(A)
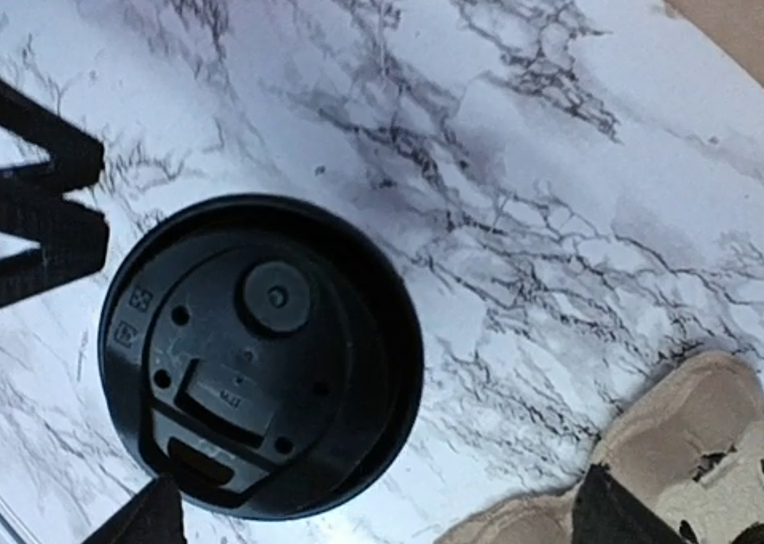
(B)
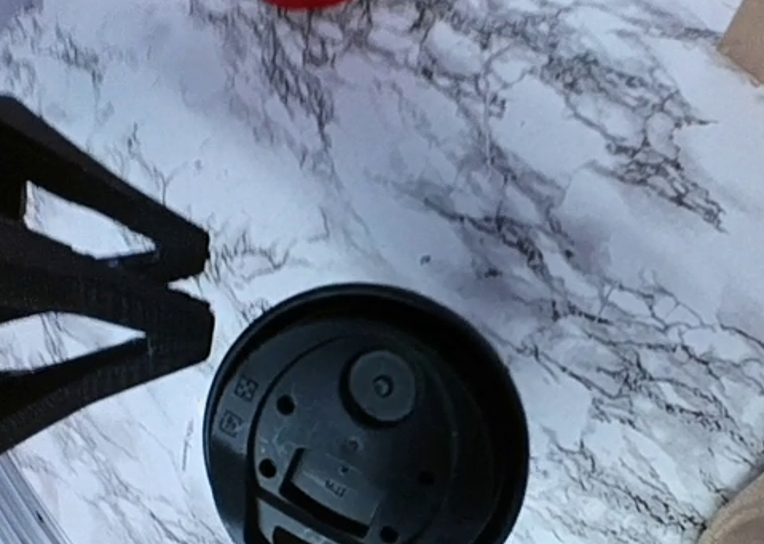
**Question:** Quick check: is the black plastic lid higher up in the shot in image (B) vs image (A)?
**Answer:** no

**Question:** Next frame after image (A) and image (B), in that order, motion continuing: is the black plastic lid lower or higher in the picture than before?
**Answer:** lower

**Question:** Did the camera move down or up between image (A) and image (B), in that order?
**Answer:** up

